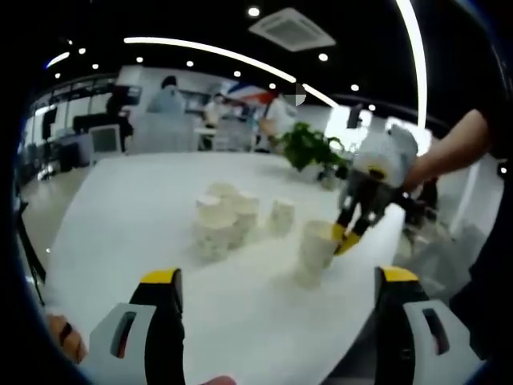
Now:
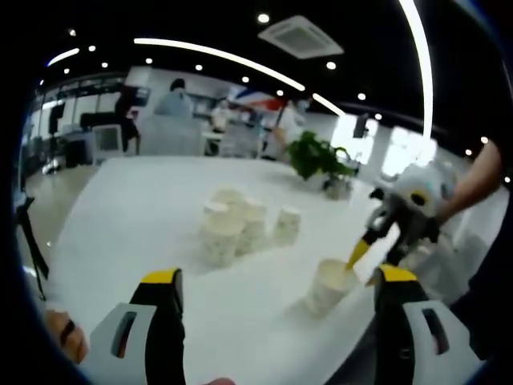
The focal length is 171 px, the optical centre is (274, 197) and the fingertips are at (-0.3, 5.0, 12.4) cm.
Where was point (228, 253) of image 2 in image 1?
[220, 246]
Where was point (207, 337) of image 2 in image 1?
[204, 333]
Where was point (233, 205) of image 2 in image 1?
[225, 198]
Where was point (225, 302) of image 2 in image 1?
[221, 297]
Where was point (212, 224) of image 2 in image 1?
[202, 218]
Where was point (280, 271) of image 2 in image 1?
[275, 263]
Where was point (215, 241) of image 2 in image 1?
[206, 234]
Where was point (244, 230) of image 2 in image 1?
[236, 223]
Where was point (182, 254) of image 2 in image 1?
[177, 251]
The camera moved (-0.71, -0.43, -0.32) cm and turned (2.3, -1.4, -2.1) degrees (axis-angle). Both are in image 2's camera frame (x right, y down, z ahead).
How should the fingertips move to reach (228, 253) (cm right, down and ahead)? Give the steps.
Match in image 1: (220, 246)
Lens distortion: small
With the camera's turn undone = (220, 246) rotated by (-2.3, 1.4, 2.1) degrees = (222, 251)
Shift in x = 222 - 228 = -6 px, too small to triangulate
Estimated depth ~ 27.9 cm
Right of the camera ~ -8.0 cm
Down from the camera ~ 9.7 cm
From the fingertips = (right, down, depth) - fingertips = (-8.0, 9.7, 27.9) - (-0.3, 5.0, 12.4) = (-7.7, 4.7, 15.5) cm
Between the fingers? no
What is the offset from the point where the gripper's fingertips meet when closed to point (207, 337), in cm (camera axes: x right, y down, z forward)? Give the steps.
Match in image 1: (204, 333)
Lens distortion: too large to triangulate
Estimated depth ~ 15.5 cm
Right of the camera ~ -8.8 cm
Down from the camera ~ 18.5 cm
From the fingertips = (right, down, depth) - fingertips = (-8.8, 18.5, 15.5) - (-0.3, 5.0, 12.4) = (-8.5, 13.5, 3.1) cm
Between the fingers? no
